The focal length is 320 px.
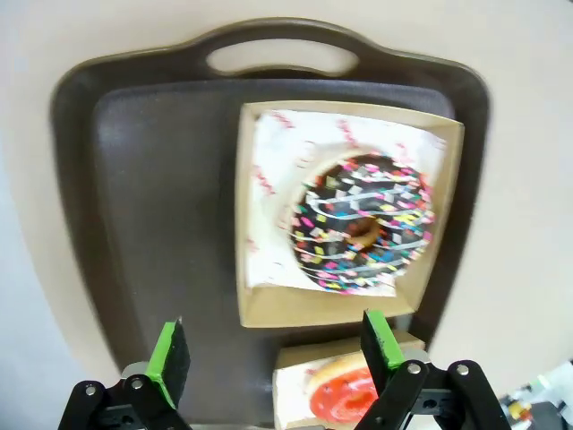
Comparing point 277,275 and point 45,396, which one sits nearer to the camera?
point 277,275

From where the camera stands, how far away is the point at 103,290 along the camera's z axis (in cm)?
21.8

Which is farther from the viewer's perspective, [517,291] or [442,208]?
[517,291]

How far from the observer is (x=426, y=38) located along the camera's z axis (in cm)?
18.5

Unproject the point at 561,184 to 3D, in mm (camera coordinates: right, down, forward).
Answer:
(288, -37, 249)

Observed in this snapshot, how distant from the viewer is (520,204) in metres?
0.251

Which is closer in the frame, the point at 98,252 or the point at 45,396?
the point at 98,252

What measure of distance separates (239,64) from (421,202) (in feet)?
0.456

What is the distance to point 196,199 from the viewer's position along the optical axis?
0.210 meters

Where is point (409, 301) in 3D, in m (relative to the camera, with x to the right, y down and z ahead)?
(0.098, 0.065, 0.239)

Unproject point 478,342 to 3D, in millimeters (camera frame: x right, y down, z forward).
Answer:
(235, 151, 328)

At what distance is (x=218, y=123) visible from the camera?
0.193 m

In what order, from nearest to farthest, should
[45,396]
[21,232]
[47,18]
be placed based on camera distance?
[47,18]
[21,232]
[45,396]

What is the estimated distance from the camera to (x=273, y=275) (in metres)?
0.231

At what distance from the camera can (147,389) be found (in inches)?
3.18

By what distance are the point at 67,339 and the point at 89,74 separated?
0.240 metres

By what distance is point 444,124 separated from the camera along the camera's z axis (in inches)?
7.31

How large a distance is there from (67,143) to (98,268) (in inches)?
3.70

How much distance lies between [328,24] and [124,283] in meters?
0.226

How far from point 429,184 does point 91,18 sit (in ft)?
0.829

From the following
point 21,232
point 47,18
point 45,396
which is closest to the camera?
point 47,18

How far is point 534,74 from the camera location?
7.89 inches

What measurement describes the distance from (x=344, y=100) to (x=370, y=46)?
4.4cm
